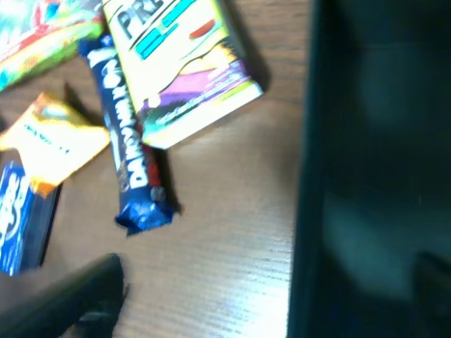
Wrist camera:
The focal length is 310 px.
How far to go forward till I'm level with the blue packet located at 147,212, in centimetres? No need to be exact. 9 cm.
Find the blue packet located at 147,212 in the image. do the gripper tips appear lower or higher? Lower.
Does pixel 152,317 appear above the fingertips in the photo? No.
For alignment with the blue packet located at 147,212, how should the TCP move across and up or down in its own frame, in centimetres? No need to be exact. Left 7 cm, then down 4 cm.
